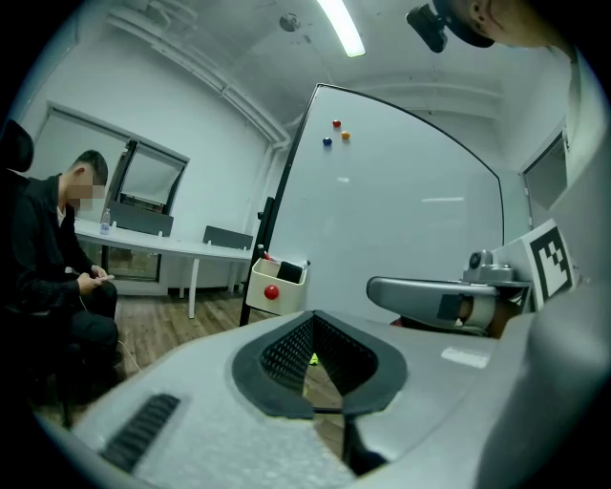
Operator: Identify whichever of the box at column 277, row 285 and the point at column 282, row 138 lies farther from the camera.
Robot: The point at column 282, row 138
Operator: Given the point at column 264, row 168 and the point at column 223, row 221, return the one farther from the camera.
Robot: The point at column 264, row 168
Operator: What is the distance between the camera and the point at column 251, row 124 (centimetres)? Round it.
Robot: About 193 cm
